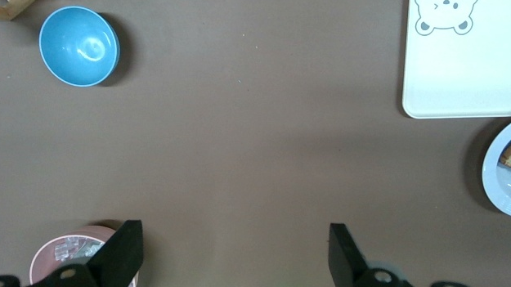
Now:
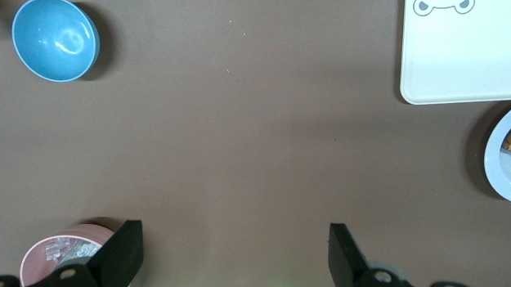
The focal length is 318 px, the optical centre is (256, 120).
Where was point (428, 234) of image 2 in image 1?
[427, 245]
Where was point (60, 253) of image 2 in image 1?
[68, 254]
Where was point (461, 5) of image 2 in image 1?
[460, 26]
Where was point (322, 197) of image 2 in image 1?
[326, 206]
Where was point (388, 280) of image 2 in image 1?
on the gripper
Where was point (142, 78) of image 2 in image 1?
[157, 86]
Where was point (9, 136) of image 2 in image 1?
[26, 138]
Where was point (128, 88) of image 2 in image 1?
[144, 95]
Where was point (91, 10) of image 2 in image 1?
[113, 20]
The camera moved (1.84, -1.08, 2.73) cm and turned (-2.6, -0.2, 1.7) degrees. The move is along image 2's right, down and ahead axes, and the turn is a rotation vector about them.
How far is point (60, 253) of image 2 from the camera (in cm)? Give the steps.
Match in image 1: (68, 254)
Lens distortion: small
Without the rotation = (68, 254) rotated by (2.6, 0.2, -1.7) degrees = (77, 242)
Shift in x = 77 - 60 = 17 px
Pixels from centre = 77 - 256 = -179 px
Depth = (focal length × move right - pixels from centre × move ahead) / shift = (318 × 1.84 - (-179) × 2.73) / 17 = (585.12 - (-488.67)) / 17 = 1073.79 / 17 = 63.2 cm
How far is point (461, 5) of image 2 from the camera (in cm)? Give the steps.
Match in image 1: (460, 26)
Lens distortion: small
Without the rotation = (460, 26) rotated by (2.6, 0.2, -1.7) degrees = (462, 4)
Shift in x = 462 - 461 = 1 px, too small to triangulate
Estimated depth ≈ 53.8 cm
